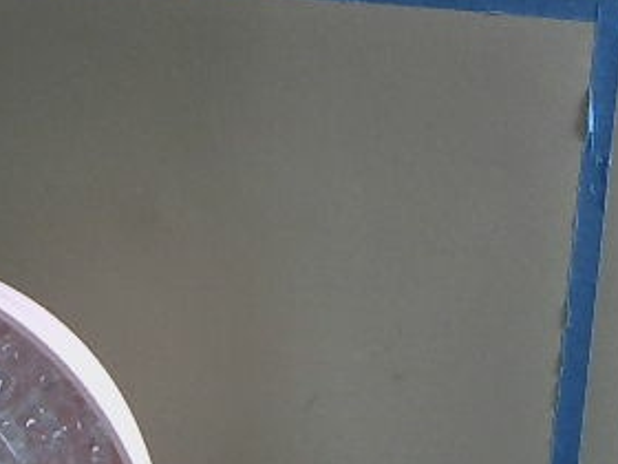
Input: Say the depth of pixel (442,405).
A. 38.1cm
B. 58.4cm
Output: A. 38.1cm
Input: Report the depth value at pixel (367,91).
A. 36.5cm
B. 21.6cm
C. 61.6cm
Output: A. 36.5cm
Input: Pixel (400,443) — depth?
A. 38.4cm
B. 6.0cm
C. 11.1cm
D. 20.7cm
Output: A. 38.4cm
